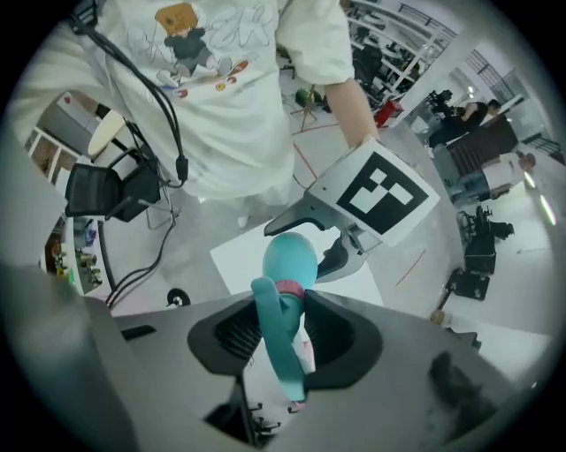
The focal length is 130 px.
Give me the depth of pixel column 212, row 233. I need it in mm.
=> 1222 millimetres
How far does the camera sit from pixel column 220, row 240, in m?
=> 1.222 metres
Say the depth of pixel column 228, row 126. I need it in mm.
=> 189 millimetres
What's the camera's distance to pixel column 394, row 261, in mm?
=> 1457 millimetres
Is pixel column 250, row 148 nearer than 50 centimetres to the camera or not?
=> Yes
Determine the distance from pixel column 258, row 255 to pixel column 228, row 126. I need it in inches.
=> 17.3 inches
